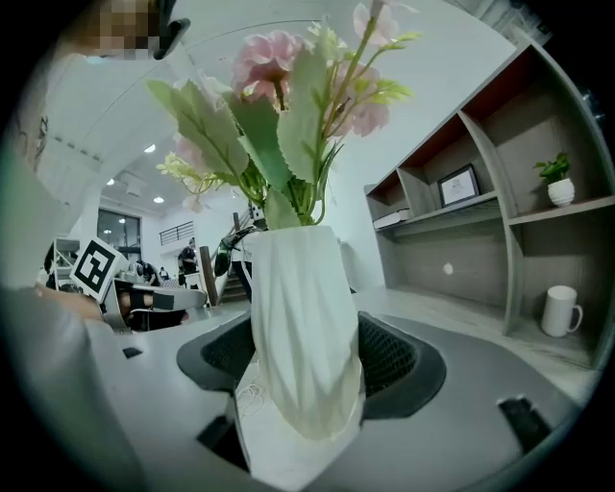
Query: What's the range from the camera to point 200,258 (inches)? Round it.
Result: About 102 inches.
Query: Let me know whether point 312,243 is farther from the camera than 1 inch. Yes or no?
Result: Yes.
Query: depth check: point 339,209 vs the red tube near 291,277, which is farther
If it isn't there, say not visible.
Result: not visible
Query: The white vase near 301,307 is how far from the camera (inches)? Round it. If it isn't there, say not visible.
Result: About 3 inches.
